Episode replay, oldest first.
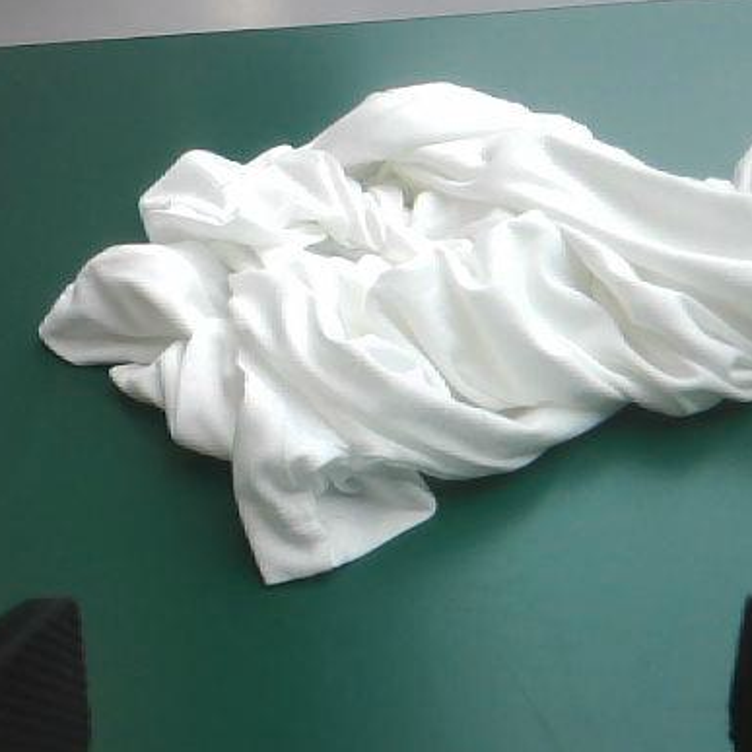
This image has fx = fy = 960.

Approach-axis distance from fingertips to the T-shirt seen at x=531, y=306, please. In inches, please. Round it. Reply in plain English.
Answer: Something like 9 inches.
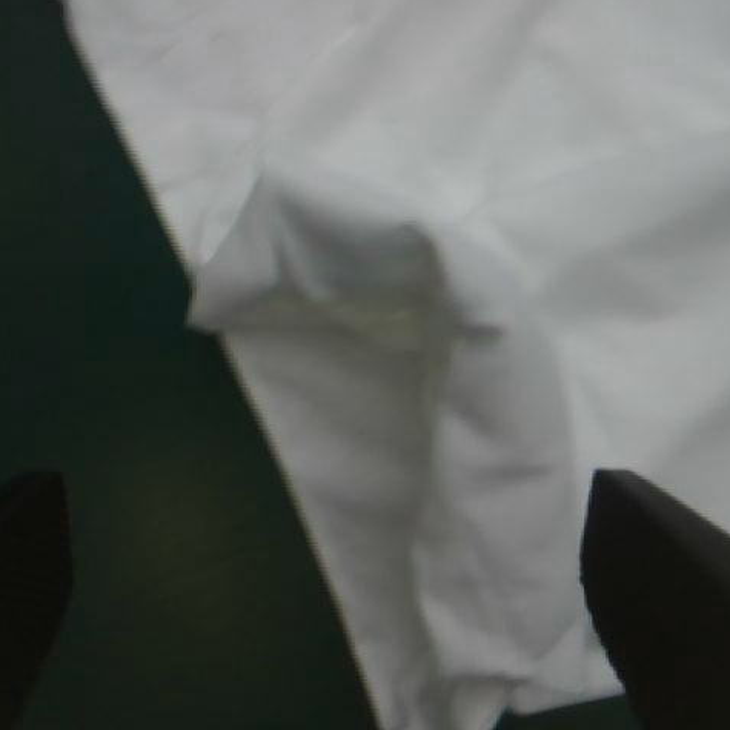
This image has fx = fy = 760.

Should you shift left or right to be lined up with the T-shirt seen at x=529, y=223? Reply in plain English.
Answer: That's right.
